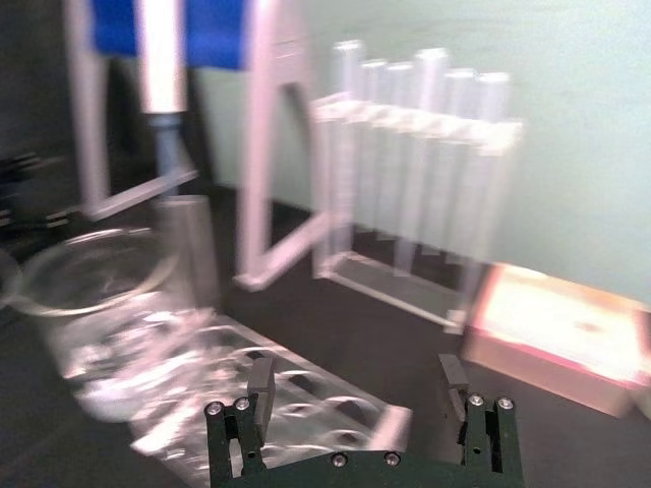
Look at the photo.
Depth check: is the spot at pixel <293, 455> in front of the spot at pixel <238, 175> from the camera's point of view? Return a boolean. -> True
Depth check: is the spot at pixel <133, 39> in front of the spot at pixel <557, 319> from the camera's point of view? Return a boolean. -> False
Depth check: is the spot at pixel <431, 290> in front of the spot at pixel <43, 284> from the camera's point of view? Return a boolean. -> False
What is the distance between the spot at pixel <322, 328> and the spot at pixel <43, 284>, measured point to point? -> Roughly 8.9 inches.
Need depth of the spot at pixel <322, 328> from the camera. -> The camera is 15.0 inches from the spot at pixel <322, 328>.
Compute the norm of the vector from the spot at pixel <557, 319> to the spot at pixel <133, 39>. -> ~19.4 inches
